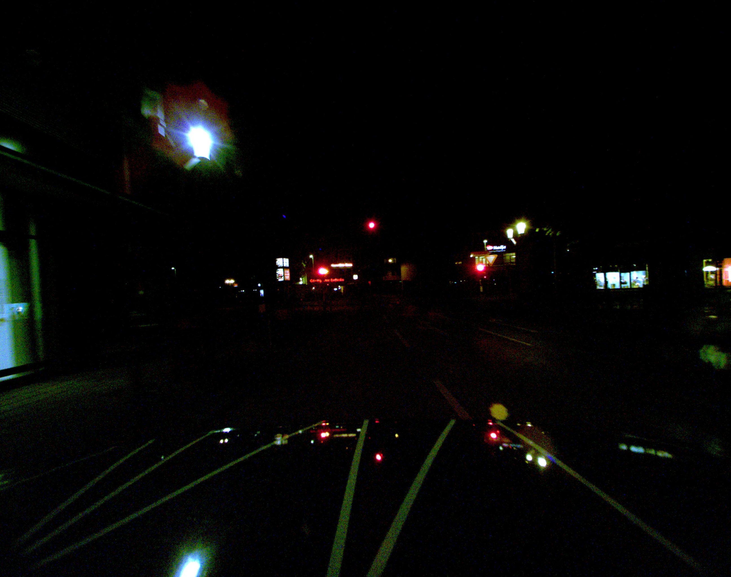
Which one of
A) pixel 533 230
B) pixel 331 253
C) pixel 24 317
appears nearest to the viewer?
pixel 24 317

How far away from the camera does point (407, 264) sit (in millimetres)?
59528

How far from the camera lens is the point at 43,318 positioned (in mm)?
4938

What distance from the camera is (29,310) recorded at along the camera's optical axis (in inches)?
190

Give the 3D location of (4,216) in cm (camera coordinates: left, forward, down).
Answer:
(661, 468, -137)

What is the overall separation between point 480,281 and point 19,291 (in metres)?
51.8

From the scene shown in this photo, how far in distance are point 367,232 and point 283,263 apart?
38.3 feet

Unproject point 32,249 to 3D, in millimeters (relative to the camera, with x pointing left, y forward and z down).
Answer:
(6407, 4919, -803)

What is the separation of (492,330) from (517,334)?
110cm

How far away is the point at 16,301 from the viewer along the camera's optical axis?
15.7ft

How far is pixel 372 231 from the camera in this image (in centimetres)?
1855

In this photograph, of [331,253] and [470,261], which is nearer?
[470,261]

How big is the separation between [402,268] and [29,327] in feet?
194

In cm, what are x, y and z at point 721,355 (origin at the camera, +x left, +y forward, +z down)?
(-712, 516, 128)

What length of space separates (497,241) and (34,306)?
1793 inches

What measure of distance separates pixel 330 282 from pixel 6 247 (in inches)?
1927

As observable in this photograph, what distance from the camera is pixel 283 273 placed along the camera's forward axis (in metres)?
26.2

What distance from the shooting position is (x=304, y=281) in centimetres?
5241

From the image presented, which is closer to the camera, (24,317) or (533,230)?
(24,317)

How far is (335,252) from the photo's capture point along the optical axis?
53.9 m

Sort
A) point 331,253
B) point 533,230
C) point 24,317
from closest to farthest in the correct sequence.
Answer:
point 24,317
point 533,230
point 331,253

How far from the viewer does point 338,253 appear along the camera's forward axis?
54099 millimetres
